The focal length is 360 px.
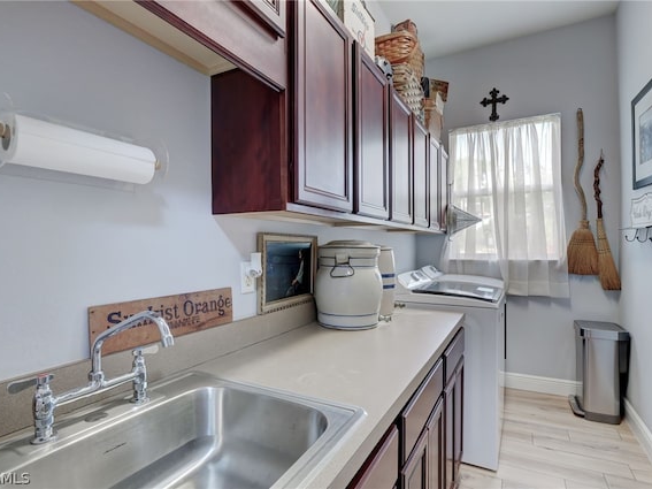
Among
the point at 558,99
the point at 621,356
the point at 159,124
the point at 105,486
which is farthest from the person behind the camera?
the point at 558,99

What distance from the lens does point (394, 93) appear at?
5.88 feet

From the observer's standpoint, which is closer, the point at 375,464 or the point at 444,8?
the point at 375,464

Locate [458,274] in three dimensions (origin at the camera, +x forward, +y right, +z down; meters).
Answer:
(3.37, 1.21, 0.27)

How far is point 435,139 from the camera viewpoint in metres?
2.59

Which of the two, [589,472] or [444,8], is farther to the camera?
[444,8]

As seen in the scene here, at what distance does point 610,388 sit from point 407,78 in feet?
8.27

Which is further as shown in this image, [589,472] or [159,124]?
[589,472]

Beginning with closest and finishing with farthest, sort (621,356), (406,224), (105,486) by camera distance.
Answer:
(105,486)
(406,224)
(621,356)

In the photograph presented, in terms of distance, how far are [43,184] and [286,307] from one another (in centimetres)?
99

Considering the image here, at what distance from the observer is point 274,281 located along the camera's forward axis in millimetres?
1474

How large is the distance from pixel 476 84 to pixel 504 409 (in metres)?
2.77

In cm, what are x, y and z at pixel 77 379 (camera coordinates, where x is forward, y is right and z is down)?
(81, -56, 30)

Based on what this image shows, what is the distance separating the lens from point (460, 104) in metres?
3.42

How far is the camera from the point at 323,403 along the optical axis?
861 mm

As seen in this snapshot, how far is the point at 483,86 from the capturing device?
334 cm

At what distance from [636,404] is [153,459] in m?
2.98

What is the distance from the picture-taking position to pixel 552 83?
3114 mm

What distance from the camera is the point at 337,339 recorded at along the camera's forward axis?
147 cm

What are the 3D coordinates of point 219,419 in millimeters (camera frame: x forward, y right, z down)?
(953, -283, 461)

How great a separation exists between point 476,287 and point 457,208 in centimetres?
90

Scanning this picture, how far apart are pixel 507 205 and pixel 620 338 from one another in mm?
1245

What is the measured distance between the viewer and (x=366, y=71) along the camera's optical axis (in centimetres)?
151
